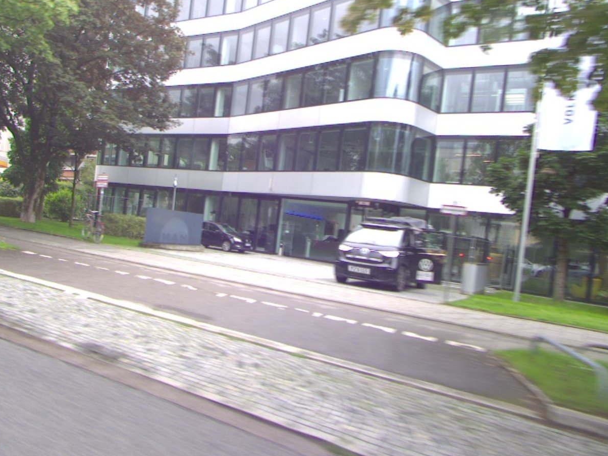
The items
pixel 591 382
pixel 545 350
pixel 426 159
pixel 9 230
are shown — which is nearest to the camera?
pixel 591 382

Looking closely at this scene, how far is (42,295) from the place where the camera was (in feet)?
27.1

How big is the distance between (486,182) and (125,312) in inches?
780

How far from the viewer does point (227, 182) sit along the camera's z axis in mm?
30437

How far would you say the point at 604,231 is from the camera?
16989 millimetres

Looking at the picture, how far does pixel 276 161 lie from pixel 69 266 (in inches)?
674

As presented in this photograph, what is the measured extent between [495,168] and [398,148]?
8719mm

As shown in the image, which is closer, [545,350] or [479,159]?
[545,350]

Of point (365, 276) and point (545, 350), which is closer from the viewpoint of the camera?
point (545, 350)

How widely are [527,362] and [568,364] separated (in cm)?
49

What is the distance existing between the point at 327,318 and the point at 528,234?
12606mm

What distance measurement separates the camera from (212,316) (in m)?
8.21

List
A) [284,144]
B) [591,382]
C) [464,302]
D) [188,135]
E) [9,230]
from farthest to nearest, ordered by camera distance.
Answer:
[188,135]
[284,144]
[9,230]
[464,302]
[591,382]

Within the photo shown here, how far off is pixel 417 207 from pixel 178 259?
1380cm

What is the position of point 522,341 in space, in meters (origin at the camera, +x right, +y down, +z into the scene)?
(3.60, 1.81, 8.55)

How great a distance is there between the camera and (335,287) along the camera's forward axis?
1289 cm

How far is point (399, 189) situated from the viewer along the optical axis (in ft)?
76.0

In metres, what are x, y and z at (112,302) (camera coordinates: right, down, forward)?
(-3.24, 1.21, 8.28)

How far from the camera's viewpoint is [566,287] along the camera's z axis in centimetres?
2201

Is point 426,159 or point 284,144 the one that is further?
point 284,144

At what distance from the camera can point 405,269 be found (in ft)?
48.1

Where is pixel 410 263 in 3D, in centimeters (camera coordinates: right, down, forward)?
(304, 98, 1474)

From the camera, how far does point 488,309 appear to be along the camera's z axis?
11.7 m
